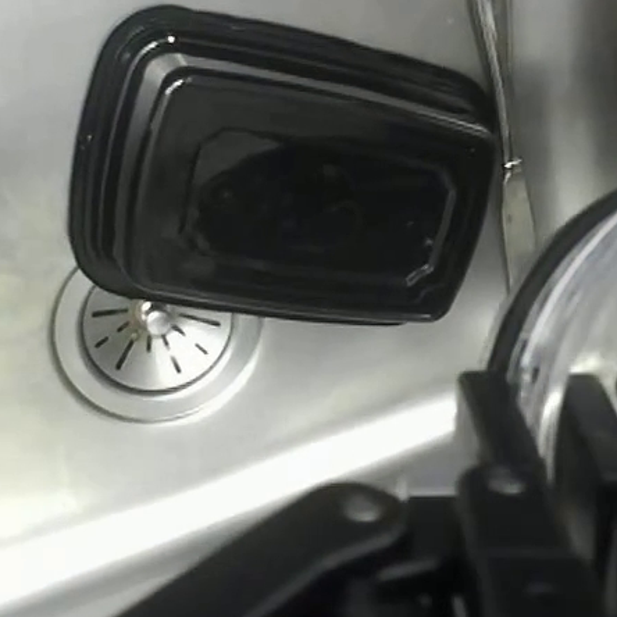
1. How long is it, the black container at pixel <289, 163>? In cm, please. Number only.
21.3
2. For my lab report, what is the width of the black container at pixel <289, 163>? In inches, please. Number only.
5.6
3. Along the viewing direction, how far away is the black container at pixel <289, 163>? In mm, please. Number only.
493
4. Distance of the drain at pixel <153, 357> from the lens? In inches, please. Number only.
22.5
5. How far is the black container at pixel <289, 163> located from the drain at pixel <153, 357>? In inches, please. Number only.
5.9
